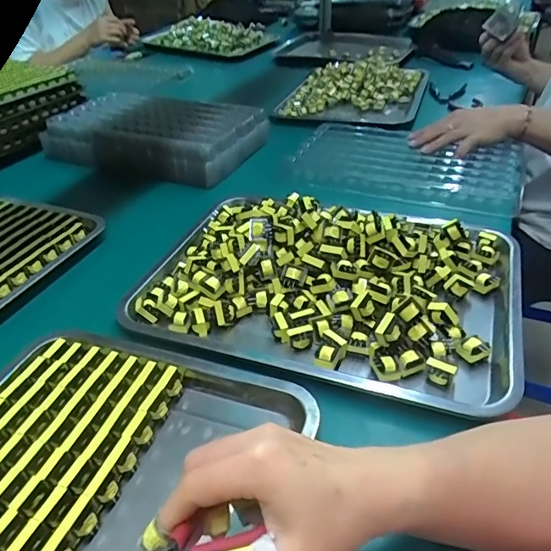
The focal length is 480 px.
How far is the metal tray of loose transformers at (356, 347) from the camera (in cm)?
51.1
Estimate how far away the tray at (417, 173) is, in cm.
76.4
